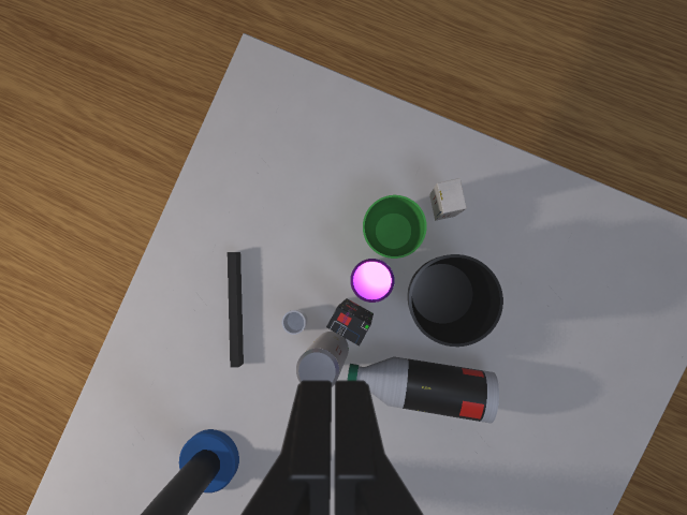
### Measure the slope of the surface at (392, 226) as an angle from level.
0 deg.

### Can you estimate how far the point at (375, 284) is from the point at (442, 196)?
14.7 centimetres.

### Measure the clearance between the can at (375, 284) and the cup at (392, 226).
0.6 centimetres.

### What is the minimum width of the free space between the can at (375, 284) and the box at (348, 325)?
2.3 centimetres.

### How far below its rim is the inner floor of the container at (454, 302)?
11.4 centimetres.

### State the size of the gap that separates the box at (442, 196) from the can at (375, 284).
9.7 centimetres.

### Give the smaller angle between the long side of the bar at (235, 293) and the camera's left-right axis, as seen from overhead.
88 deg.

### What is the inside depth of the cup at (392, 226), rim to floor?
7.0 centimetres.

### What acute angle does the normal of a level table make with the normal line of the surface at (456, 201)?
0 deg.

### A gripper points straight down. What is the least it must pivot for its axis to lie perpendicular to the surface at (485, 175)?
0 deg.

